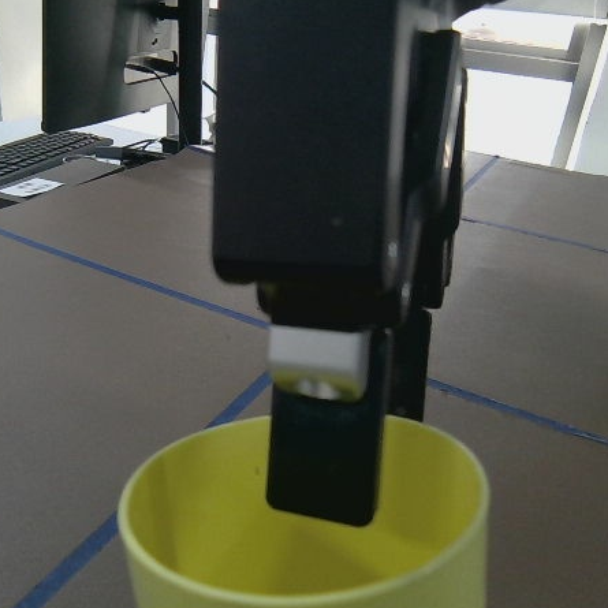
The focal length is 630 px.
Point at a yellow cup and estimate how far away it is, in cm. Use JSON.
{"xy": [217, 560], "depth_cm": 15.6}
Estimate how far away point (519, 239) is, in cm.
75.5
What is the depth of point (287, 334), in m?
0.13
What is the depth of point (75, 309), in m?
0.52
